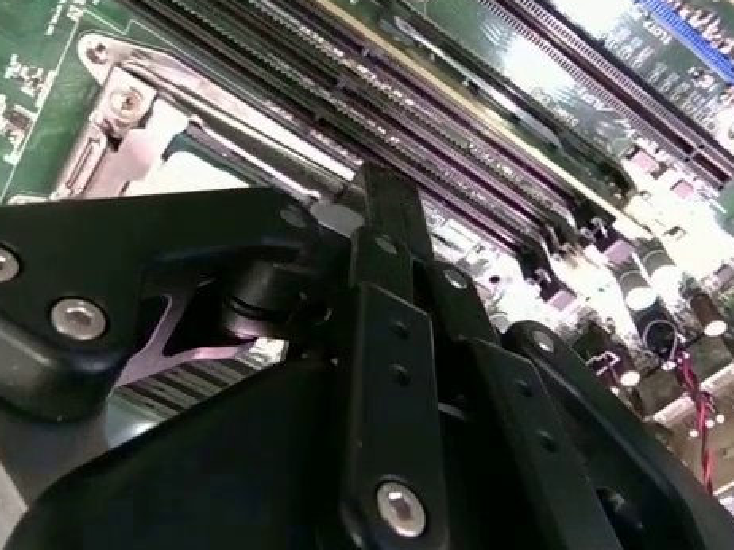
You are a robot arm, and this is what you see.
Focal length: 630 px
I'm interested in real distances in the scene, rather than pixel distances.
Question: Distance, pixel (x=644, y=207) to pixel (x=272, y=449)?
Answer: around 11.8 cm

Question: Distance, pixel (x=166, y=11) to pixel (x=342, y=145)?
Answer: around 5.4 cm

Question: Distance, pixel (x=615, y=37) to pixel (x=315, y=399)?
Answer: around 11.7 cm

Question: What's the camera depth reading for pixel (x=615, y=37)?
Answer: around 14.9 cm

